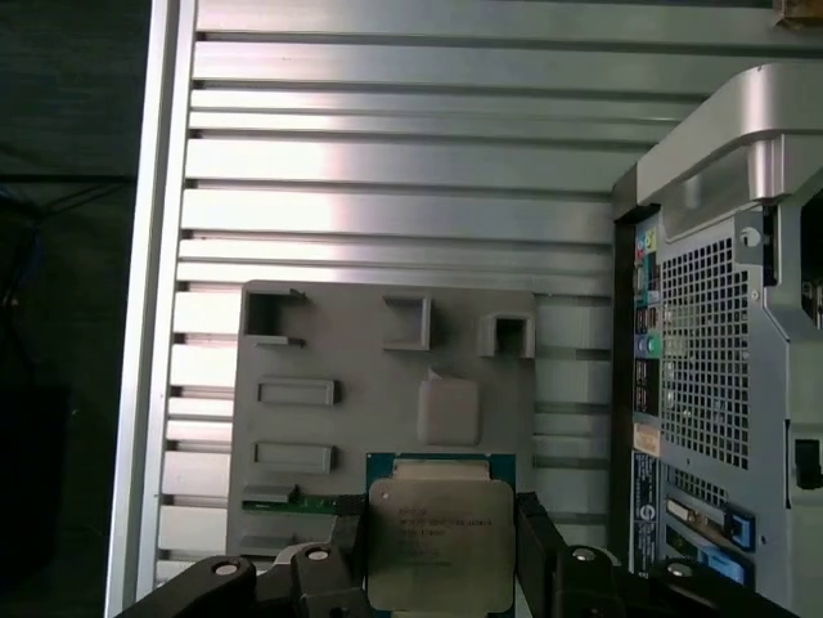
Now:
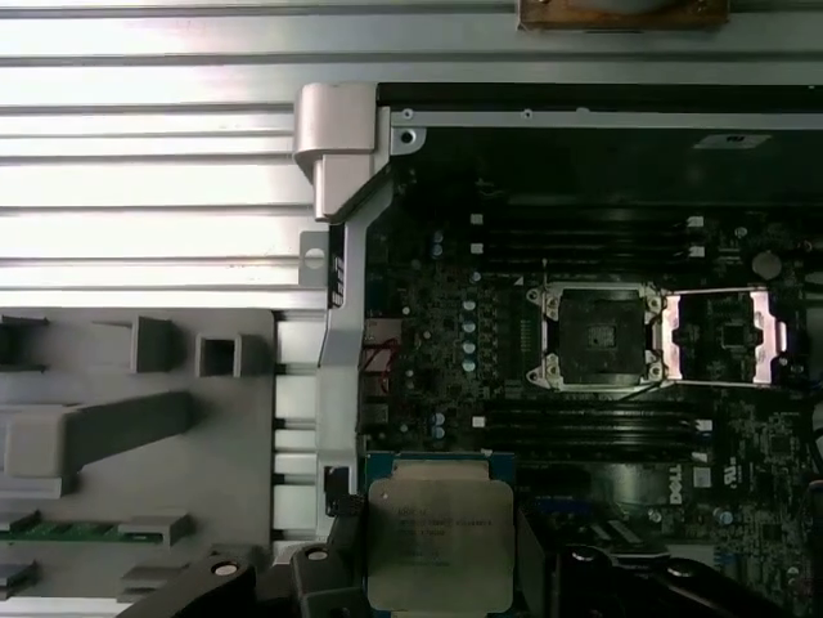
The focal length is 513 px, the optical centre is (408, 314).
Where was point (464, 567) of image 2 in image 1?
moved
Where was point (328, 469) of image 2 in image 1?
[798, 442]
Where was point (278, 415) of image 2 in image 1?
[540, 398]
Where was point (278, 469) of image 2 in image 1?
[540, 452]
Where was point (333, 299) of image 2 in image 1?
[773, 276]
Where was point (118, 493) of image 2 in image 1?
hidden
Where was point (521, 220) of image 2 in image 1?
hidden
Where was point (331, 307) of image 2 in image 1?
[768, 284]
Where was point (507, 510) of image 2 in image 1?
on the gripper
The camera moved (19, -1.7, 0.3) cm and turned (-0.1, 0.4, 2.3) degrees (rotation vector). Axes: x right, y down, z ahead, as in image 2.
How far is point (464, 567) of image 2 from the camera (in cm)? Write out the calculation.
Same point in image 1: it moved, so can't triangulate
Depth by eye ≈ 14.7 cm
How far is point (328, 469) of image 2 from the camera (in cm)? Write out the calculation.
Same point in image 1: (798, 442)
Lens distortion: small
With the camera's turn undone = (798, 442) rotated by (0.1, -0.4, -2.3) degrees = (797, 425)
Disparity in x = 797 - 328 = 469 px
Pixels from centre = 797 - 408 = 389 px
Depth = (focal length * move right - pixels from centre * move ahead) / disparity = (513 * 19 - 389 * 0.3) / 469 = (9747 - 116.7) / 469 = 9630.3 / 469 = 20.5 cm
